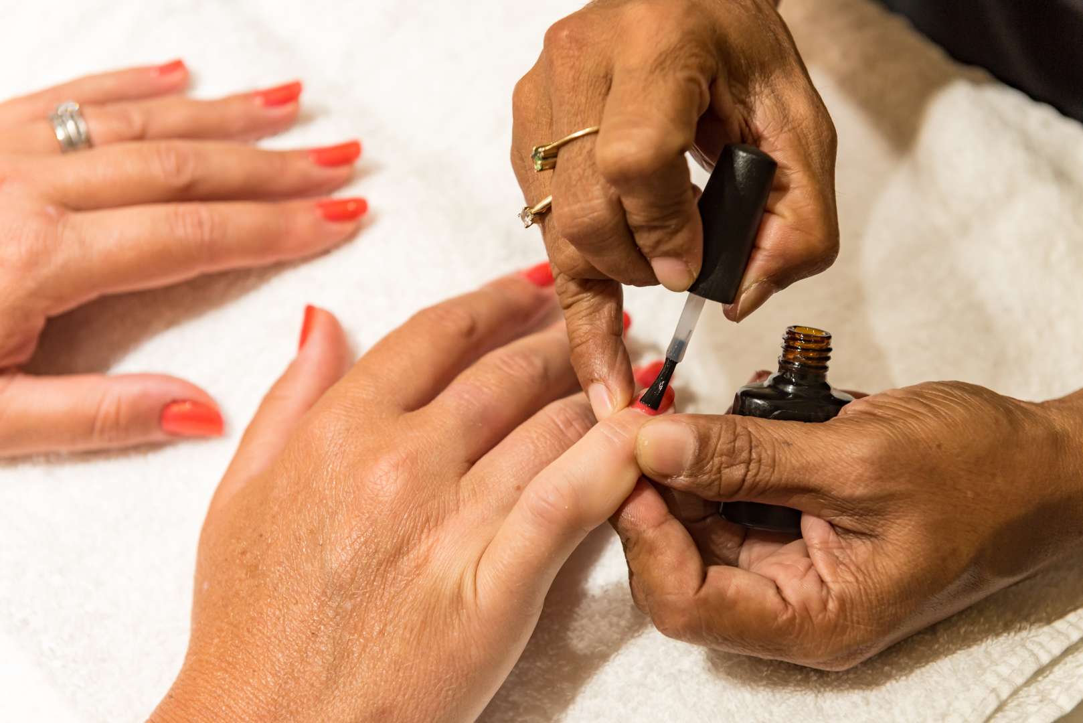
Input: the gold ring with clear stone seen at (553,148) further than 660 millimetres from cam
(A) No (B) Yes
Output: (A)
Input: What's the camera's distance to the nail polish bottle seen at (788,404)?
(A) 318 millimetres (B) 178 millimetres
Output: (A)
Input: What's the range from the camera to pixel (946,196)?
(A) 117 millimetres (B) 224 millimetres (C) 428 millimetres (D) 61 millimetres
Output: (C)
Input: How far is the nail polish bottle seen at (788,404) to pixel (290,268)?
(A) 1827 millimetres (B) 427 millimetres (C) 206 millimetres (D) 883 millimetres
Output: (C)
